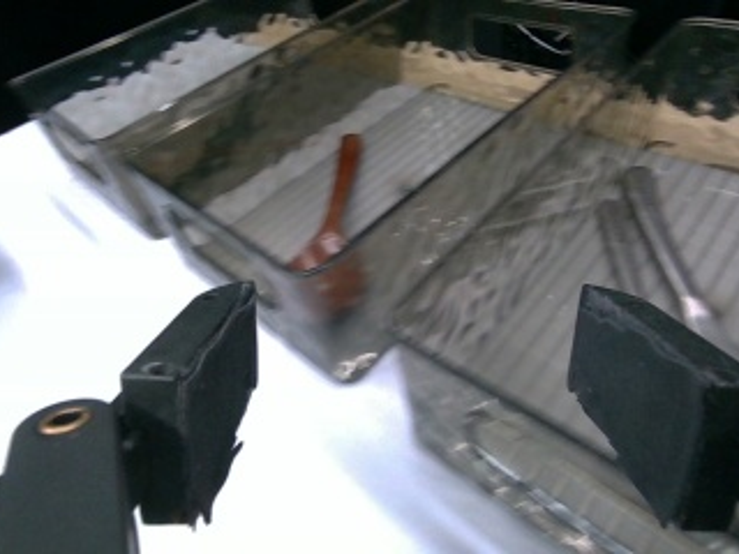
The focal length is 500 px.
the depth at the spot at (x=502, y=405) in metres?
0.137m.
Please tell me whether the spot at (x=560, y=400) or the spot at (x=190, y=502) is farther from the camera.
The spot at (x=560, y=400).
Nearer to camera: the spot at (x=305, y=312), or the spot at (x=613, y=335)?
The spot at (x=613, y=335).
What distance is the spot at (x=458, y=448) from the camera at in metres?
0.181m.
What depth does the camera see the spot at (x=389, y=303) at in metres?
0.224m.
